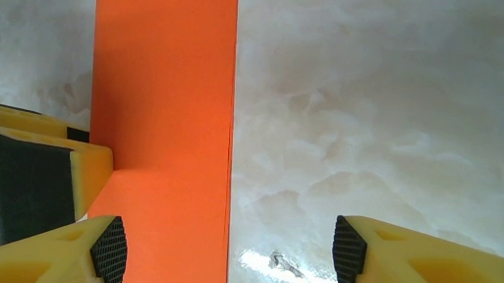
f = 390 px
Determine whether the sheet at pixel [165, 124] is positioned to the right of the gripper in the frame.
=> no
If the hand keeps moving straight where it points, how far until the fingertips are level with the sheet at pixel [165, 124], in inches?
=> ~4.2in
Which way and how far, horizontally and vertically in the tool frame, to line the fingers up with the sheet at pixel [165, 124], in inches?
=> left: 1.3in and down: 1.3in
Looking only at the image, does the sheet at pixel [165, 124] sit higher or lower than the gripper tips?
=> higher
